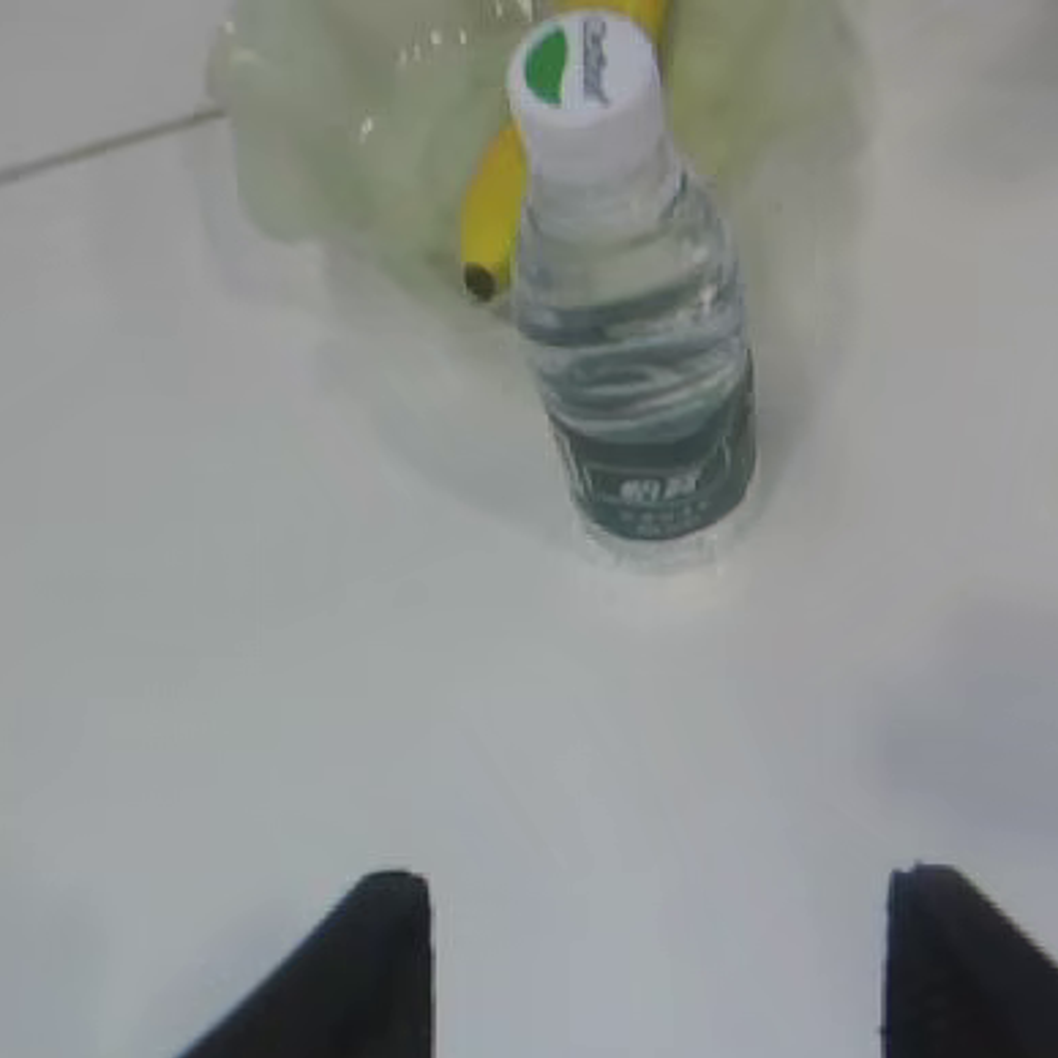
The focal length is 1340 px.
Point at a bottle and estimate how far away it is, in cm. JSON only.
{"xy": [625, 301], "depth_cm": 31.7}
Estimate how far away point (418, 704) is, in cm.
41.9
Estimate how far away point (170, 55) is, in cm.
55.8
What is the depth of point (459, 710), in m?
0.416
